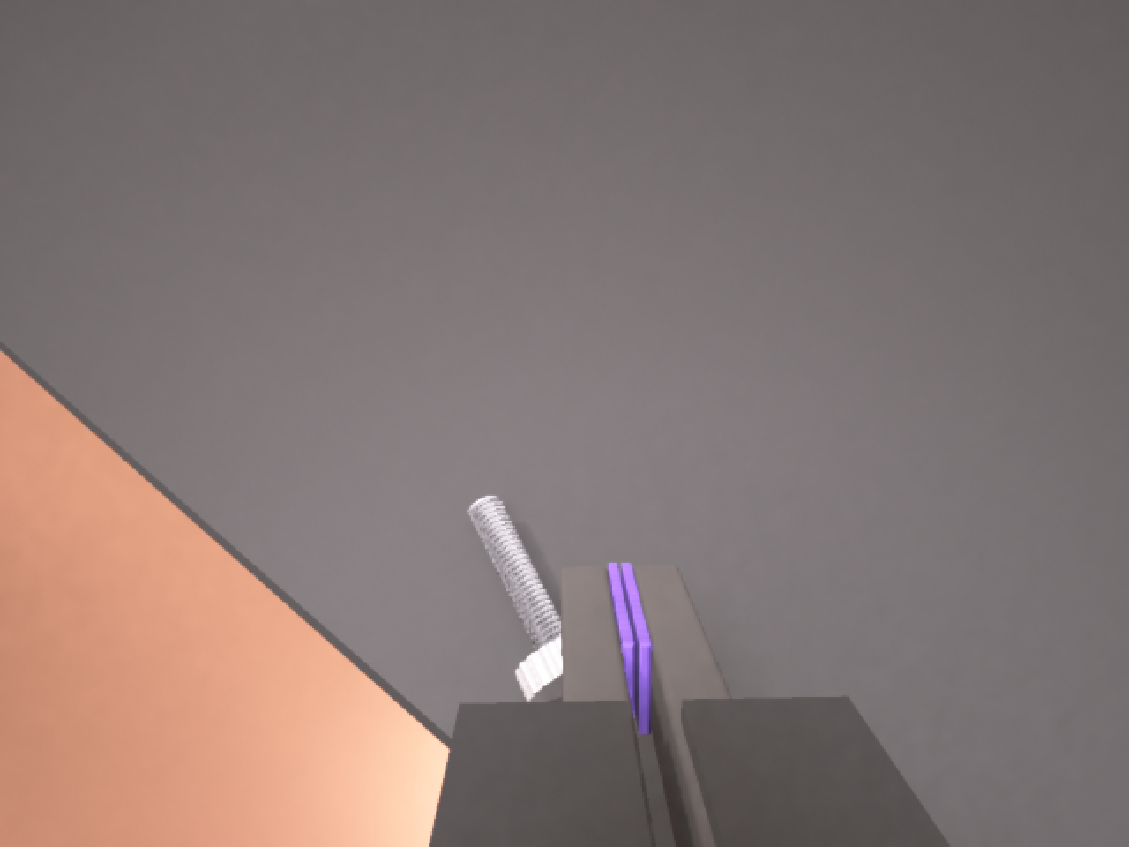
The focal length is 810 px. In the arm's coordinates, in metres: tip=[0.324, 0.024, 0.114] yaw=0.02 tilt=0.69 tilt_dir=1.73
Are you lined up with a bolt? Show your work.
Bolt: at (524, 597)
Going straight down, the gripper lands at: (628, 656)
Error right in the picture ≈ -0.021 m
Error up in the picture ≈ 0.009 m
Picture right, in the arm's axes = (cos(yaw), sin(yaw)) = (cos(0.02), sin(0.02)) = (1.000, 0.020)
Picture up, in the arm's axes = (-sin(yaw), cos(yaw)) = (-0.020, 1.000)
Move = error right × picture right + error up × picture up = -0.021 × (1.000, 0.020) + 0.009 × (-0.020, 1.000) = (-0.021, 0.009) m
Goal = tip + move = (0.324, 0.024) + (-0.021, 0.009) = (0.303, 0.033) m
Distance to move = √((-0.021)² + 0.009²) = 0.023 m
Lined up (within 0.02 m)? 0.023 ≥ 0.02, so no
